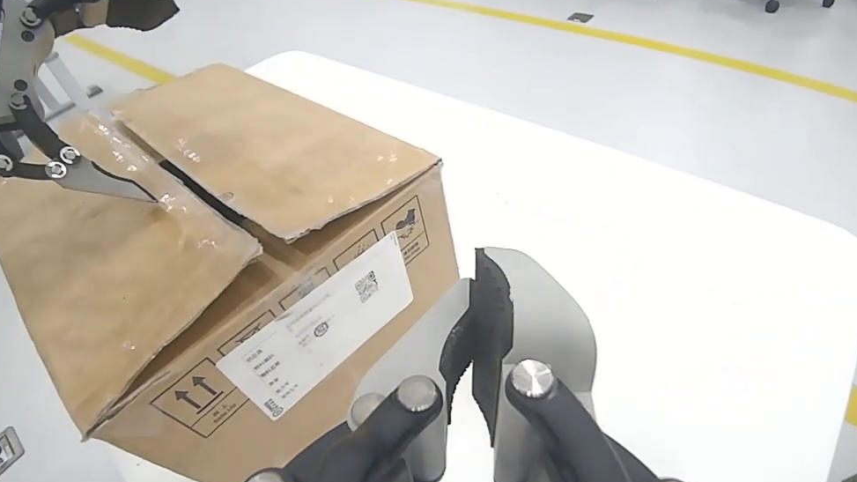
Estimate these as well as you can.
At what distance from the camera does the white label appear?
26.9 centimeters.
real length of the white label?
It comes to about 12.5 centimeters.
